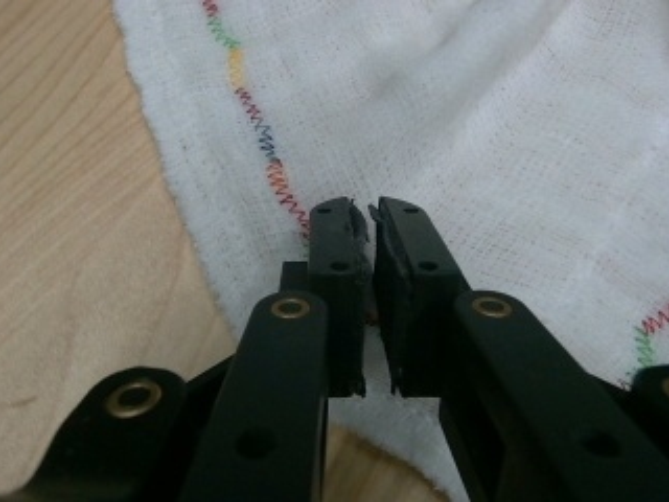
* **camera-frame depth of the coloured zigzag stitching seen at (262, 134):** 4 in.
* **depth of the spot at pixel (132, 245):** 4 in.
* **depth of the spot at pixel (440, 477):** 4 in.
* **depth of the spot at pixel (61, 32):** 5 in.
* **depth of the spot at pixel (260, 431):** 2 in.
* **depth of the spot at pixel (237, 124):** 4 in.
